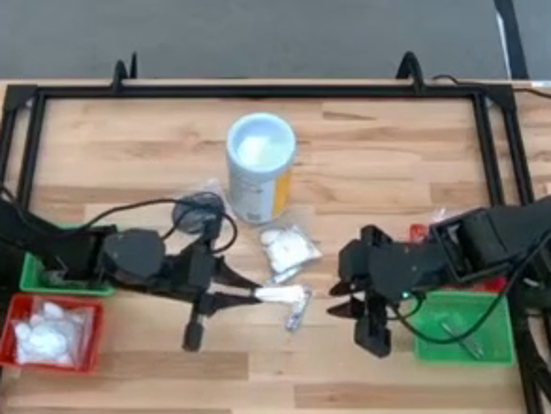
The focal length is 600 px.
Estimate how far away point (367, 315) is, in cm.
75.9
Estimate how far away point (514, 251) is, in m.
0.68
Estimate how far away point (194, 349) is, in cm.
78.1
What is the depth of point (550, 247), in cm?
88.2
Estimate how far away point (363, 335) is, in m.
0.74
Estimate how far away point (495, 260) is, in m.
0.68
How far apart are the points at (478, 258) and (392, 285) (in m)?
0.10
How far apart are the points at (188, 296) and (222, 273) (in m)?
0.06
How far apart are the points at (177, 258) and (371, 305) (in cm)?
26.5
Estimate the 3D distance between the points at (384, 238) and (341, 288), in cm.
9.6
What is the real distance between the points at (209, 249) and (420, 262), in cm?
30.5
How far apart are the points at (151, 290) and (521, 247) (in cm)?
46.6
